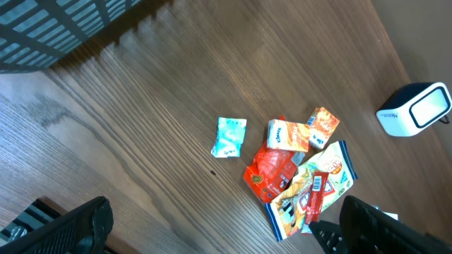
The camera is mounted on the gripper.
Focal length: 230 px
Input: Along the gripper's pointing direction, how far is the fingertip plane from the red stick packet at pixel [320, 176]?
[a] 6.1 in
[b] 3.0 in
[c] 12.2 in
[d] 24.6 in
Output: c
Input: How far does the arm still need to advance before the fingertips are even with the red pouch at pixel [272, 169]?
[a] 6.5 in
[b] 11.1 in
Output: b
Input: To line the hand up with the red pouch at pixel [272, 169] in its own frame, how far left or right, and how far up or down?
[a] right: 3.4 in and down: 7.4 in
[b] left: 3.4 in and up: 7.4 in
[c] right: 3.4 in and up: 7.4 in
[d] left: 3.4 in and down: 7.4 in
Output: a
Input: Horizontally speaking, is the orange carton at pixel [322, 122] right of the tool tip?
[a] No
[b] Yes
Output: b
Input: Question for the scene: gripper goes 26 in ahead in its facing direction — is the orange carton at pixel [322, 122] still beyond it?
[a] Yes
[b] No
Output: b
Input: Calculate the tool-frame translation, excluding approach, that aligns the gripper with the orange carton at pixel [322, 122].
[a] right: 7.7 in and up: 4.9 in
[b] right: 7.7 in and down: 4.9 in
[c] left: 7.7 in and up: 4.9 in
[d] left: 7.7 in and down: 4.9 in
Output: b
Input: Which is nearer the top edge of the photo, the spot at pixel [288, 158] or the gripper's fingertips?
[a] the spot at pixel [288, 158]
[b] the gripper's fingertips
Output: a
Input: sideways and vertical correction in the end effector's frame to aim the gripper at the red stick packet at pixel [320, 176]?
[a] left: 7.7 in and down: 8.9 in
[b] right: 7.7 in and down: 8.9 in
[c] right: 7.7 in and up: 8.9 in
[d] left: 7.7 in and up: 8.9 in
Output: b
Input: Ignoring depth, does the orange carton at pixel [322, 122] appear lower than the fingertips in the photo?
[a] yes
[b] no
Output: b
